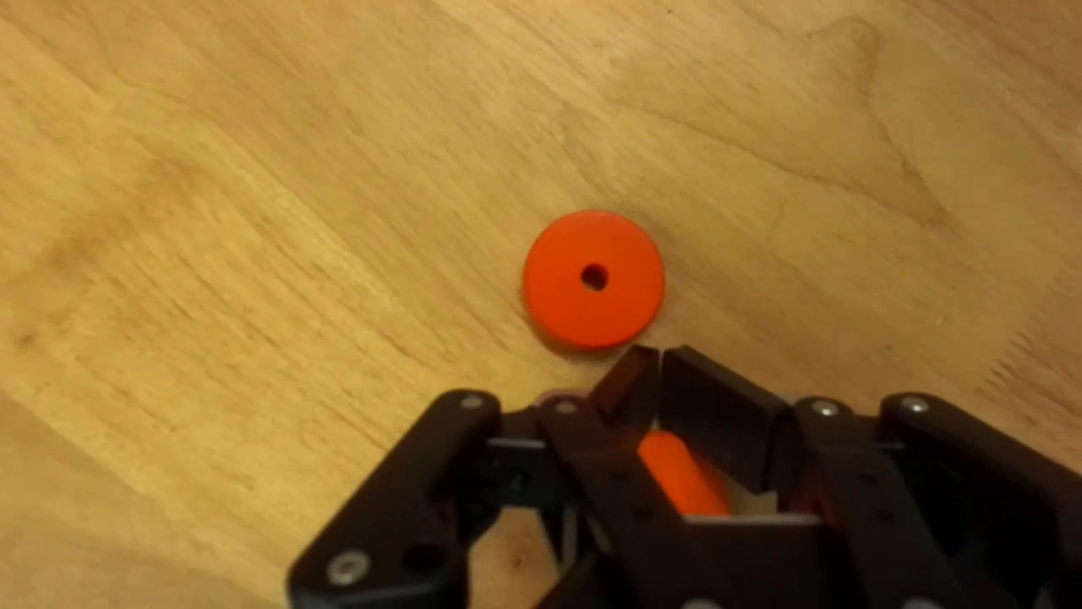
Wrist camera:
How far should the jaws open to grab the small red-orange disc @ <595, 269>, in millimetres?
36 mm.
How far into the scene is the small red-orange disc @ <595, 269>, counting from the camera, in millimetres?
161 mm.
